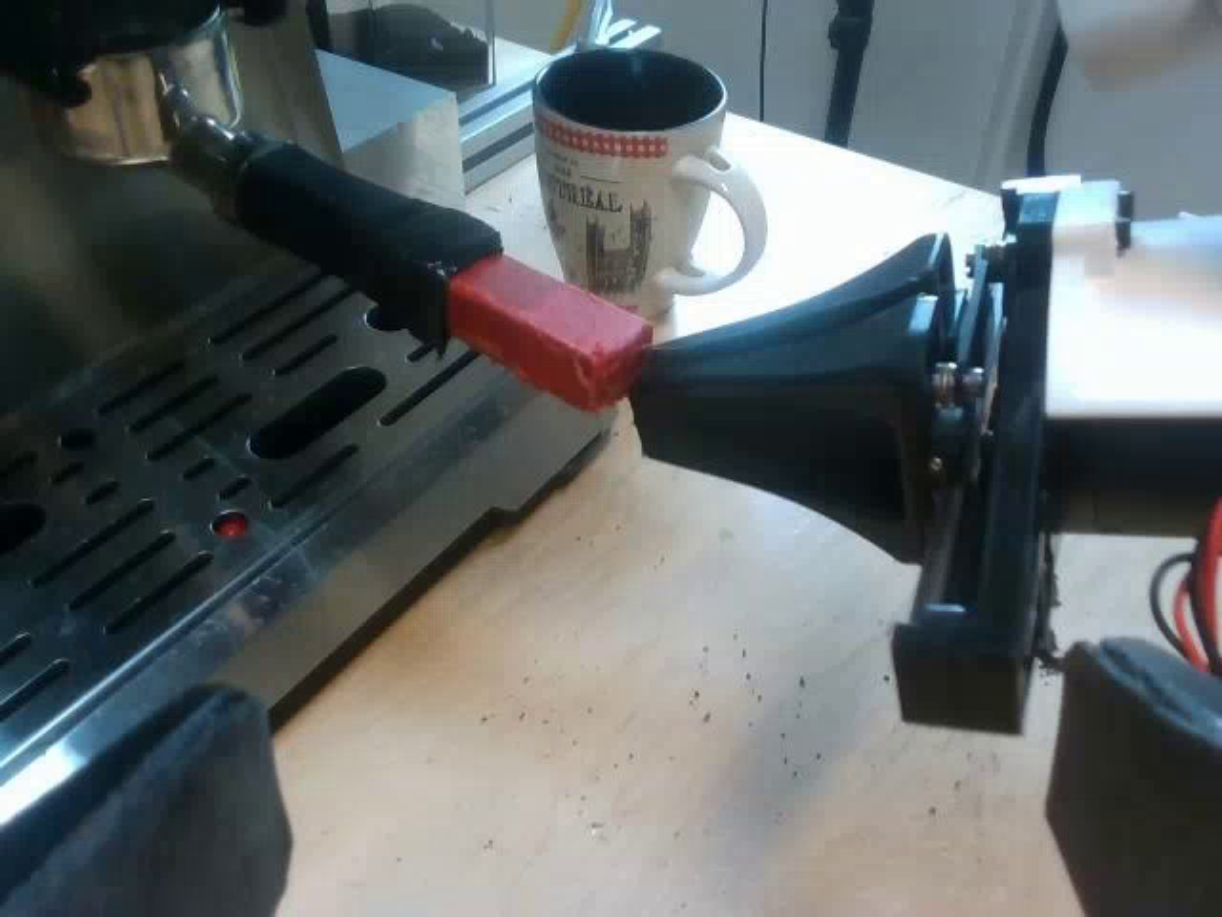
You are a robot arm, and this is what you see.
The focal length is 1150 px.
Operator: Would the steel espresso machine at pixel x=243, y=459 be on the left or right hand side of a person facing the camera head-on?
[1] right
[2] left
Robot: 1
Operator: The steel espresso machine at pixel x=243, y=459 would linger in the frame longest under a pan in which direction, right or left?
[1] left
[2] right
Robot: 1
